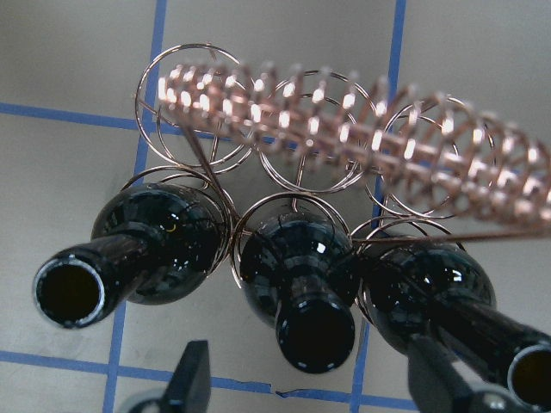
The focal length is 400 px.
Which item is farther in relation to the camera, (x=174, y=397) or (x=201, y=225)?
(x=201, y=225)

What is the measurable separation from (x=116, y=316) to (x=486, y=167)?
0.385m

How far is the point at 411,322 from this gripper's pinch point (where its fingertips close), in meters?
0.087

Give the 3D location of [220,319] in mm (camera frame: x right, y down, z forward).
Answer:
(-58, 113, 387)

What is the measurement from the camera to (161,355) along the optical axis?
385 mm

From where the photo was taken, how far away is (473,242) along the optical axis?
1.277ft

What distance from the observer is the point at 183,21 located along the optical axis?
390mm

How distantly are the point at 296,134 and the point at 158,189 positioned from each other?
6.56 inches

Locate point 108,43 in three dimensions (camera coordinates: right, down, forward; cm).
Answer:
(-16.8, -15.7, 38.9)

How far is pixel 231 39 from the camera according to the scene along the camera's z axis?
0.391 m

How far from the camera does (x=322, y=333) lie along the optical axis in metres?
0.138

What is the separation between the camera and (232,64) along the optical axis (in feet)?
1.280

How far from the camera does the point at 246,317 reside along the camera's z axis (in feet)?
1.271

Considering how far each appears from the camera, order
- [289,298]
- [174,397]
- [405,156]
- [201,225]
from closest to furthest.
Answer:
[405,156] < [174,397] < [289,298] < [201,225]

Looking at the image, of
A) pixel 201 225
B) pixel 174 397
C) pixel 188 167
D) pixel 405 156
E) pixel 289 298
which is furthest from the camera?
pixel 188 167

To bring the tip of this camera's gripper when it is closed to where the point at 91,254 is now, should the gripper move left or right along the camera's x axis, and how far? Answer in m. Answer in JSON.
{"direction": "left", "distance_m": 0.077}

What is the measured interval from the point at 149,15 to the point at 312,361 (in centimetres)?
37.5

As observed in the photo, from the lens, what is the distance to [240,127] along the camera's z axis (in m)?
0.078

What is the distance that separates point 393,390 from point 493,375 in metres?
0.273

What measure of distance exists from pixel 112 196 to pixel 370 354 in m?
0.295

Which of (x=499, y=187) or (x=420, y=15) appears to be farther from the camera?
(x=420, y=15)

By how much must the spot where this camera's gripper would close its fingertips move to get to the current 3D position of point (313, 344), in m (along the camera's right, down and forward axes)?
(0.001, -0.011, -0.021)

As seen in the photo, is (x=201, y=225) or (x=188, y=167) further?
(x=188, y=167)

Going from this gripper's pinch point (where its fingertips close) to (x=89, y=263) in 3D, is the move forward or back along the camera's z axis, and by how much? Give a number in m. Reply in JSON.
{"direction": "back", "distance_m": 0.025}

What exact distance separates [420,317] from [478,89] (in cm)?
27.9

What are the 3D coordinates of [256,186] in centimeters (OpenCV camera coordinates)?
(-2.4, -1.7, 38.9)

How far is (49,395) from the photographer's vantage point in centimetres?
38.3
